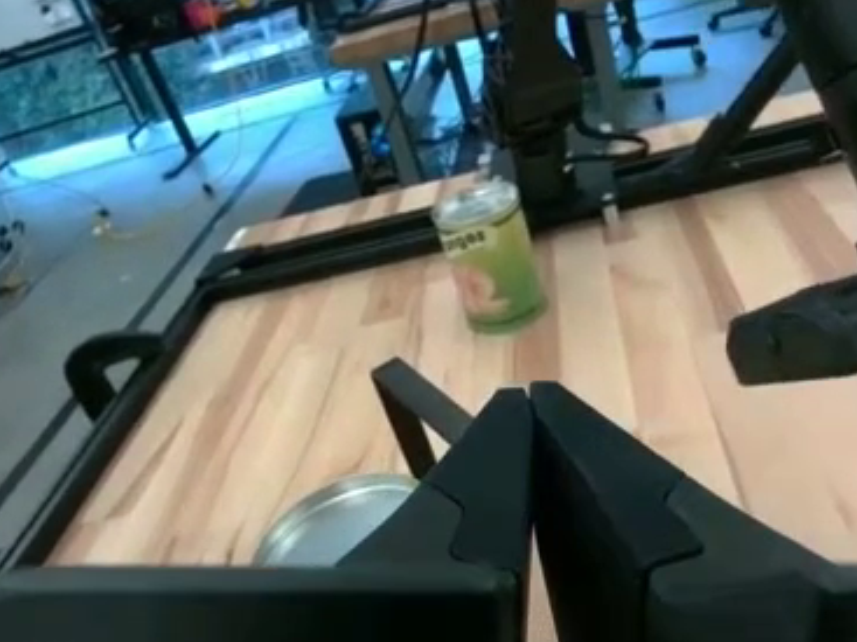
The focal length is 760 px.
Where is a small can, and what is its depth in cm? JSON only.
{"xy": [479, 215], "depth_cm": 55.4}
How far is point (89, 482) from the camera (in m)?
0.570
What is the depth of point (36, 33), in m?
4.774
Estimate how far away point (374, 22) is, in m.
2.092
